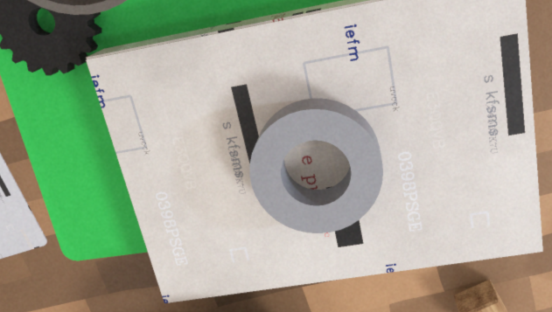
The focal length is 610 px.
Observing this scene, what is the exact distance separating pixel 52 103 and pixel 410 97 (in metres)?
0.184

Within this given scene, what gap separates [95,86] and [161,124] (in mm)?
35

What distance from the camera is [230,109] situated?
11.46 inches

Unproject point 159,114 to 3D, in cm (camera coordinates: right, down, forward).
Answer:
(-5.6, -2.0, 29.5)

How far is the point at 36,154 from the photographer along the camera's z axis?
336 mm

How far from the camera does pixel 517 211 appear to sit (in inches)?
11.58

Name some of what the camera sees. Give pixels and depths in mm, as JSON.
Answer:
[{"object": "book", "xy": [366, 58], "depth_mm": 277}, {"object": "gear", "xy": [38, 41], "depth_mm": 305}]

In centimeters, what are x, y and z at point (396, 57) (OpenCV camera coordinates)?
(5.4, -4.4, 27.5)

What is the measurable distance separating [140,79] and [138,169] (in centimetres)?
4.6

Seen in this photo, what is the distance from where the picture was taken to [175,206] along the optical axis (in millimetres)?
312

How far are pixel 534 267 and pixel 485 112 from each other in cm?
10.6

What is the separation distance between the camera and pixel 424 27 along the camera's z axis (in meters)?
0.269

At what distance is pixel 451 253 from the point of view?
0.305 metres

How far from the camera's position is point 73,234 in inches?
13.84

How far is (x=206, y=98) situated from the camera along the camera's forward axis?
0.290 meters
